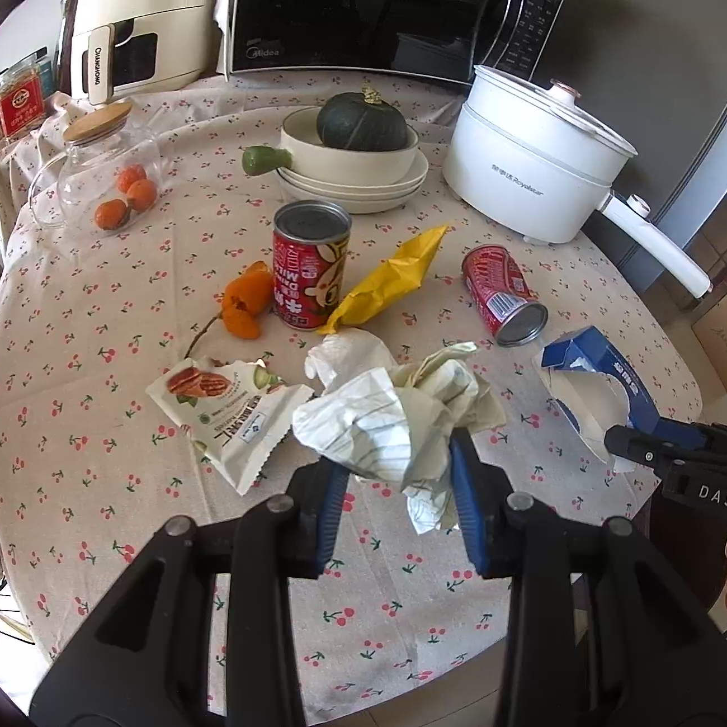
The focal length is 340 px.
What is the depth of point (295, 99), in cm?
36.0
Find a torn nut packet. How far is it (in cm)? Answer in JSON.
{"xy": [234, 410], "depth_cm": 20.5}
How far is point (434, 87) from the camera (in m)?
0.427
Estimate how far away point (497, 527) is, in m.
0.072
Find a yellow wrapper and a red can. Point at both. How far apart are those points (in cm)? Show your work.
Yellow wrapper: at (392, 278), depth ≈ 23.4 cm
Red can: at (312, 231), depth ≈ 20.1 cm
Difference across the image ≈ 5.6 cm
Depth difference = 23.4 − 20.1 = 3.3 cm
Straight-line distance = √(difference across the image² + depth difference²) = √(5.6² + 3.3²) = 6.5 cm
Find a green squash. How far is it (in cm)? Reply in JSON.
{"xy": [358, 122], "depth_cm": 28.1}
